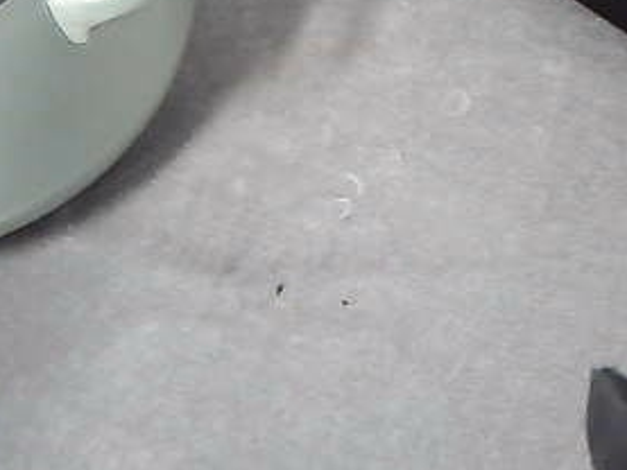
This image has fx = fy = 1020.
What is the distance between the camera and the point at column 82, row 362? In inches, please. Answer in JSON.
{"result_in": 16.6}
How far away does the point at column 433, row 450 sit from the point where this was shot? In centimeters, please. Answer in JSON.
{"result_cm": 38.7}
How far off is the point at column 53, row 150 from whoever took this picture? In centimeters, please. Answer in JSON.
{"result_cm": 40.6}
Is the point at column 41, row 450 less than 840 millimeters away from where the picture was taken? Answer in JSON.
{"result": true}
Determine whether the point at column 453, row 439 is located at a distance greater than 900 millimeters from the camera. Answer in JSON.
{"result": false}
